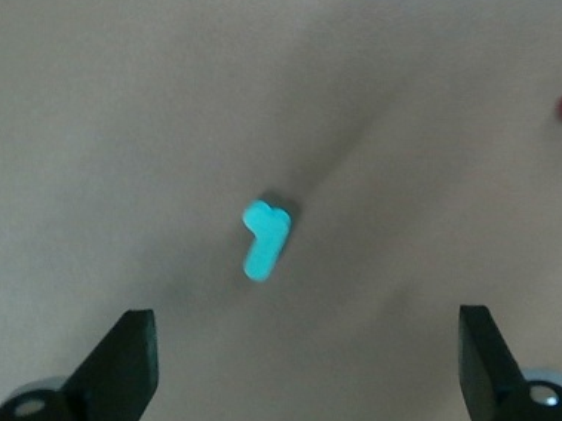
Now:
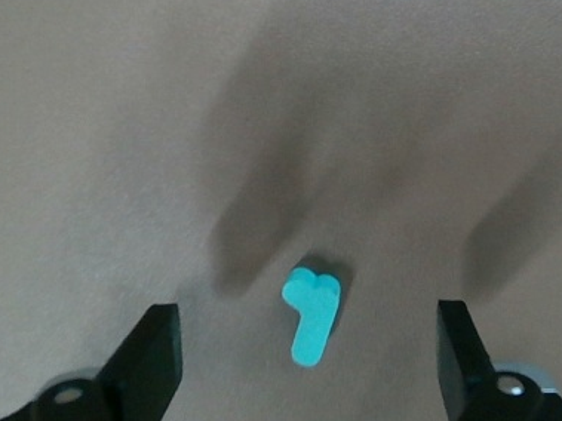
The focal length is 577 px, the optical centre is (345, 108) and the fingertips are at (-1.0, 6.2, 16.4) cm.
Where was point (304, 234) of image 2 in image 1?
[265, 175]
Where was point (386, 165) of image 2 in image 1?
[339, 128]
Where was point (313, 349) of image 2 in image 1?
[263, 265]
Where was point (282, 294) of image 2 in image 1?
[242, 219]
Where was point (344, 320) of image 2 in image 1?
[291, 246]
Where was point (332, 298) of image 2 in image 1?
[283, 227]
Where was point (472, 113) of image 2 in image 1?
[410, 94]
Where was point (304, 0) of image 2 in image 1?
out of view
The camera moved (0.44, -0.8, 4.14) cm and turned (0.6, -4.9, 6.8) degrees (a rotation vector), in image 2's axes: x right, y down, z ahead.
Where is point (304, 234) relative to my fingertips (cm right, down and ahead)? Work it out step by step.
In image 1: (265, 175)
Lens distortion: small
Without the rotation = (265, 175) rotated by (-0.6, 4.9, -6.8) degrees = (323, 187)
Shift in y = 187 − 234 = -47 px
Pixels from centre = 187 − 108 = 79 px
Depth = (focal length × move down − pixels from centre × move ahead) / shift = (577 × (-0.8) − 79 × 4.14) / (-47) = (-461.6 − 327.06) / (-47) = -788.66 / (-47) = 16.8 cm
Right of the camera = (x − centre x) × depth / focal length = (304 − 345) × 16.8 / 577 = -1.2 cm
Down from the camera = (y − centre y) × depth / focal length = (234 − 108) × 16.8 / 577 = 3.7 cm
From the fingertips = (right, down, depth) − fingertips = (-1.2, 3.7, 16.8) − (-1.0, 6.2, 16.4) = (-0.2, -2.5, 0.4) cm
Between the fingers? no
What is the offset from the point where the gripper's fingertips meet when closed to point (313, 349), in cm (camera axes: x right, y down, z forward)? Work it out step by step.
In image 1: (263, 265)
Lens distortion: small
Without the rotation = (263, 265) rotated by (-0.6, 4.9, -6.8) degrees = (332, 276)
Shift in y = 276 − 349 = -73 px
Pixels from centre = 276 − 108 = 168 px
Depth = (focal length × move down − pixels from centre × move ahead) / shift = (577 × (-0.8) − 168 × 4.14) / (-73) = (-461.6 − 695.52) / (-73) = -1157.12 / (-73) = 15.9 cm
Right of the camera = (x − centre x) × depth / focal length = (313 − 345) × 15.9 / 577 = -0.9 cm
Down from the camera = (y − centre y) × depth / focal length = (349 − 108) × 15.9 / 577 = 6.6 cm
From the fingertips = (right, down, depth) − fingertips = (-0.9, 6.6, 15.9) − (-1.0, 6.2, 16.4) = (0.1, 0.4, -0.5) cm
Between the fingers? yes
